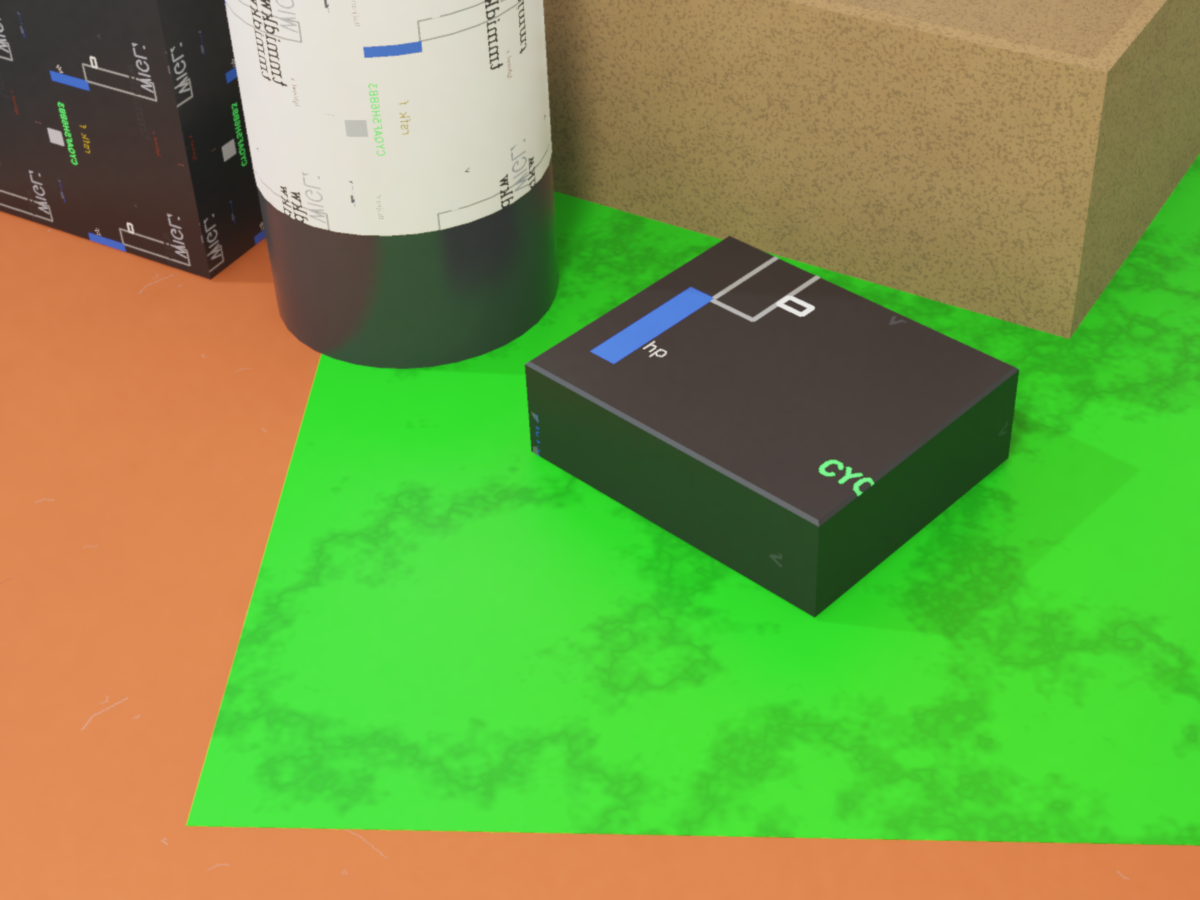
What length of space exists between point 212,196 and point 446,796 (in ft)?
0.676

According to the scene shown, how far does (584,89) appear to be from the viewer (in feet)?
1.728

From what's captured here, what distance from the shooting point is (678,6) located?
1.622 feet

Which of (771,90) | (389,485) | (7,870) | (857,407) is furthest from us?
(771,90)

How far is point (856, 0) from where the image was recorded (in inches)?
25.05

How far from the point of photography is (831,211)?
0.505 meters

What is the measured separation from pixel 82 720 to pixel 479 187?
157 millimetres

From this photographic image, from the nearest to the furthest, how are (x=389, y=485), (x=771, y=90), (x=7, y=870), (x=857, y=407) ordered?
1. (x=7, y=870)
2. (x=857, y=407)
3. (x=389, y=485)
4. (x=771, y=90)

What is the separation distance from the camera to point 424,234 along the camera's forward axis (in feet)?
1.524

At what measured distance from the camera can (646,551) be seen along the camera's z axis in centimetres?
43.1

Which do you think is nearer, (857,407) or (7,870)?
(7,870)

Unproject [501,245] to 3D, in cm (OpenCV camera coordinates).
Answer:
(-2.4, -5.1, 47.7)

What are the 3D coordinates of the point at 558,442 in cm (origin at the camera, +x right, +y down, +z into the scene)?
(-1.0, -0.2, 44.9)

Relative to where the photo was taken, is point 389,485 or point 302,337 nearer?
point 389,485

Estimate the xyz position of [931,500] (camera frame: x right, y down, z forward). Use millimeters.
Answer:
(74, 11, 429)

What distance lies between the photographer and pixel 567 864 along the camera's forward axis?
363 mm

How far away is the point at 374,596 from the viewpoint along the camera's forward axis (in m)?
0.423

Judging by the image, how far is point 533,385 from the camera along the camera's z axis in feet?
1.459

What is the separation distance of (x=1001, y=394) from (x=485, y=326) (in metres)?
0.133

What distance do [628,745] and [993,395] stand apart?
0.386 feet

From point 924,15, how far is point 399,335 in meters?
0.240

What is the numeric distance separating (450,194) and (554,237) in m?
0.050

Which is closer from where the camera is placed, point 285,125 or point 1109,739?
point 1109,739
